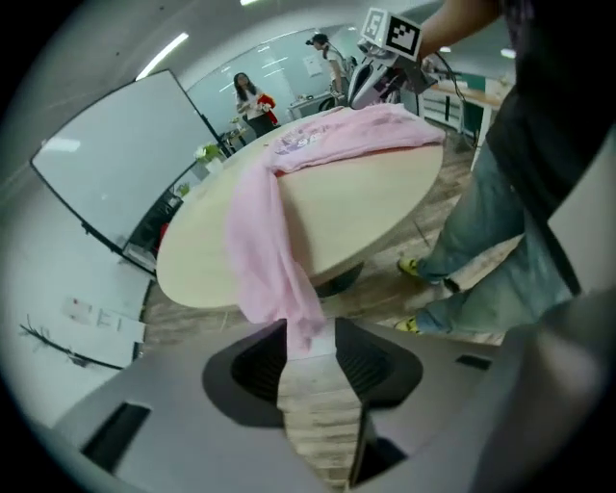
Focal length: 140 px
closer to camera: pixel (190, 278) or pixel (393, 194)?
Between pixel (190, 278) and pixel (393, 194), the one more in the foreground is pixel (393, 194).
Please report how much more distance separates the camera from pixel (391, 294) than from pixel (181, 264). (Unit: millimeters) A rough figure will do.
The offset in depth of pixel (391, 294) relative to pixel (181, 264) is 494 mm.
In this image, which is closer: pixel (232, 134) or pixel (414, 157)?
Of pixel (232, 134) and pixel (414, 157), the lower depth value goes to pixel (414, 157).
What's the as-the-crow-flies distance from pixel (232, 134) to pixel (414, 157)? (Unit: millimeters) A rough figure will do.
Pixel (414, 157) lies at a distance from pixel (232, 134) of about 3067 mm.
